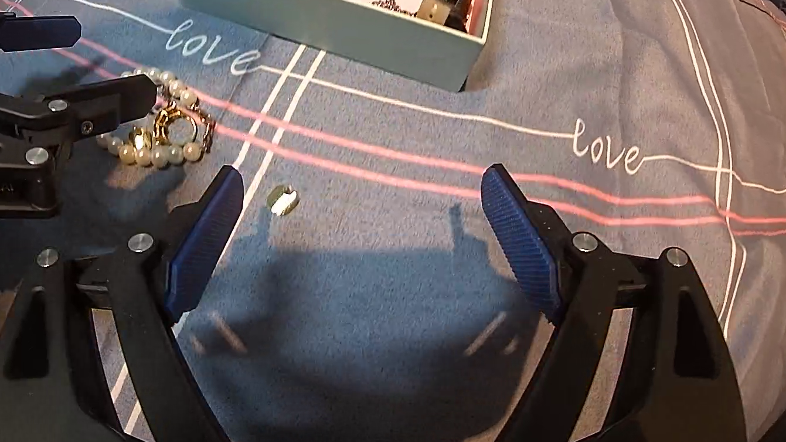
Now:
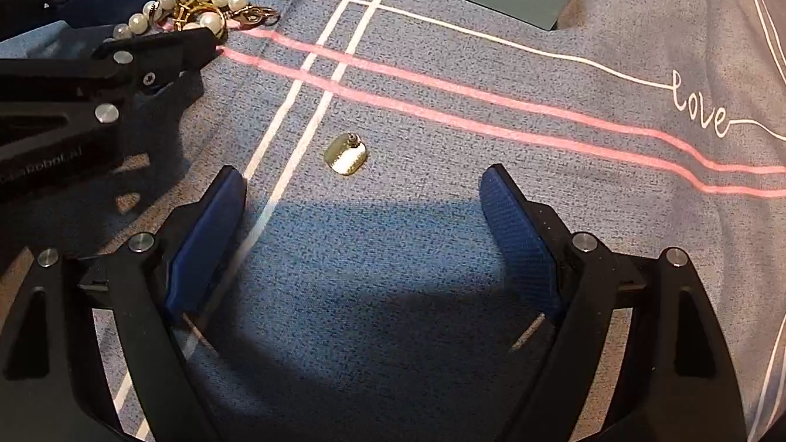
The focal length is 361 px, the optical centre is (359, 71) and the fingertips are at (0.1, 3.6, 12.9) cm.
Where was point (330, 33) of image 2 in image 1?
[272, 103]
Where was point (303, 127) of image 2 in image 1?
[250, 178]
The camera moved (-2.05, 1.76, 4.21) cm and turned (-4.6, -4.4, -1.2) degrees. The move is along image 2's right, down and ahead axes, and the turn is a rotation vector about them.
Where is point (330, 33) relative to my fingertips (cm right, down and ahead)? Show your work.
Same point in image 1: (272, 103)
Lens distortion: small
With the camera's turn undone = (272, 103) rotated by (4.6, 4.4, 1.2) degrees = (301, 72)
Disparity in y = 72 - 33 = 39 px
Pixels from centre = 72 - 71 = 1 px
Depth = (focal length * move down - pixels from centre * move ahead) / disparity = (361 * 1.76 - 1 * 4.21) / 39 = (635.36 - 4.21) / 39 = 631.15 / 39 = 16.2 cm
Right of the camera = (x - centre x) * depth / focal length = (330 - 359) * 16.2 / 361 = -1.3 cm
Down from the camera = (y - centre y) * depth / focal length = (33 - 71) * 16.2 / 361 = -1.7 cm
From the fingertips = (right, down, depth) - fingertips = (-1.3, -1.7, 16.2) - (0.1, 3.6, 12.9) = (-1.4, -5.3, 3.3) cm
Between the fingers? no
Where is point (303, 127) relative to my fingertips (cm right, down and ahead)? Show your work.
Same point in image 1: (250, 178)
Lens distortion: too large to triangulate
Estimated depth ≈ 13.2 cm
Right of the camera = (x - centre x) * depth / focal length = (303 - 359) * 13.2 / 361 = -2.0 cm
Down from the camera = (y - centre y) * depth / focal length = (127 - 71) * 13.2 / 361 = 2.0 cm
From the fingertips = (right, down, depth) - fingertips = (-2.0, 2.0, 13.2) - (0.1, 3.6, 12.9) = (-2.1, -1.6, 0.3) cm
Between the fingers? maybe
